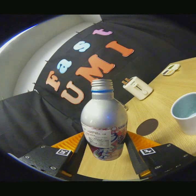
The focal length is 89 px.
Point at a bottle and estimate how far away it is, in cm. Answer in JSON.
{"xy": [104, 122], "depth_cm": 9.4}
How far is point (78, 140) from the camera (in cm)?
10.8
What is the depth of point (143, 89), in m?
0.402
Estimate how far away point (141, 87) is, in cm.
40.4
